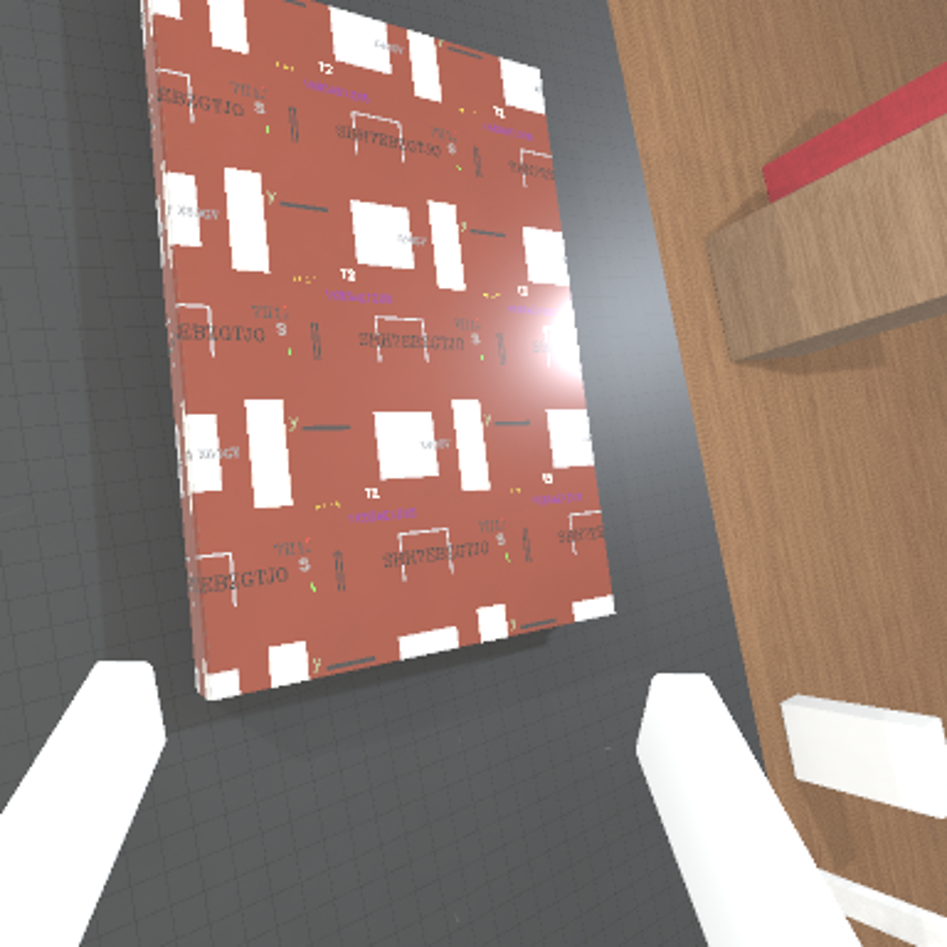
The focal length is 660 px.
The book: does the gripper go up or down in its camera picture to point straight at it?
Up.
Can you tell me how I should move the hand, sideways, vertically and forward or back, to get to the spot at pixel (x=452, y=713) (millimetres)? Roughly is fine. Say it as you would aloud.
Eighteen millimetres to the right, ninety-eight millimetres down, ninety-three millimetres forward.
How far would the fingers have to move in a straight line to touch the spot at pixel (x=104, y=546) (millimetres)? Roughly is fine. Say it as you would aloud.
One hundred twenty-three millimetres.
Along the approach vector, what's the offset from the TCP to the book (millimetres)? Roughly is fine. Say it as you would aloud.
One hundred thirty-six millimetres.
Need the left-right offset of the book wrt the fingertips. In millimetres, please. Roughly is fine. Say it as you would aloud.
Sixteen millimetres to the left.
